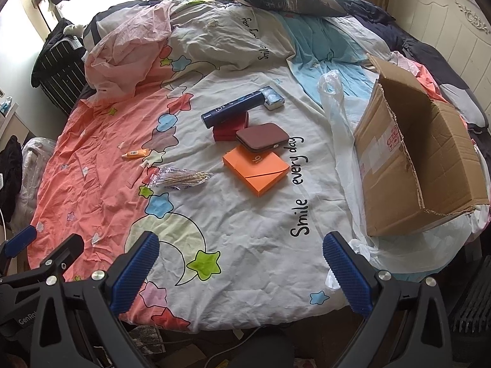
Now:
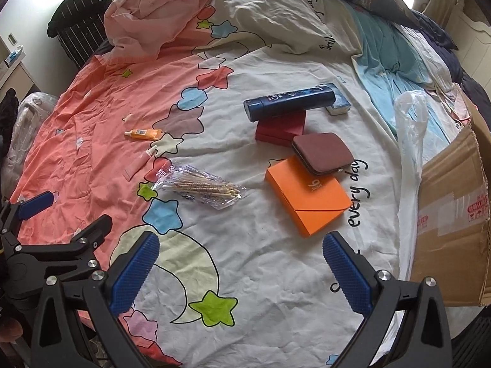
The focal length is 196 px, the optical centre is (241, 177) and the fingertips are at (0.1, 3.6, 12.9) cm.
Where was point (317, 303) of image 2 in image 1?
[283, 246]
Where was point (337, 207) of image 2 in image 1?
[277, 170]
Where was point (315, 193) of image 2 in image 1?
[258, 164]
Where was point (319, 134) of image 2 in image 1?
[258, 125]
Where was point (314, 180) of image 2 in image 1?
[256, 156]
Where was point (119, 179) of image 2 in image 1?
[123, 189]
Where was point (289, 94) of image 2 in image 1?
[230, 103]
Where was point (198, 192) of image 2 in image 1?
[180, 182]
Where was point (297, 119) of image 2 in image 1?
[239, 119]
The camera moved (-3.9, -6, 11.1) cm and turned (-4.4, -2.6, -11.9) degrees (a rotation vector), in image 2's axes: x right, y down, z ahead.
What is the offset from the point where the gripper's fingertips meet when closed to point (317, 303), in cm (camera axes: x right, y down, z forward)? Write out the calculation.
Same point in image 1: (283, 246)
Lens distortion: too large to triangulate
Depth ≈ 20.2 cm
Right of the camera ≈ 10.0 cm
Down from the camera ≈ 16.4 cm
From the fingertips = (right, down, depth) - fingertips = (10.0, 16.4, 20.2) - (0.1, 3.6, 12.9) = (9.9, 12.8, 7.3) cm
Between the fingers? no
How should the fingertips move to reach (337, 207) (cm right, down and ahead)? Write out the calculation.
Same point in image 1: (277, 170)
Lens distortion: too large to triangulate
Depth ≈ 22.1 cm
Right of the camera ≈ 11.9 cm
Down from the camera ≈ 3.7 cm
From the fingertips = (right, down, depth) - fingertips = (11.9, 3.7, 22.1) - (0.1, 3.6, 12.9) = (11.8, 0.1, 9.2) cm
Between the fingers? no
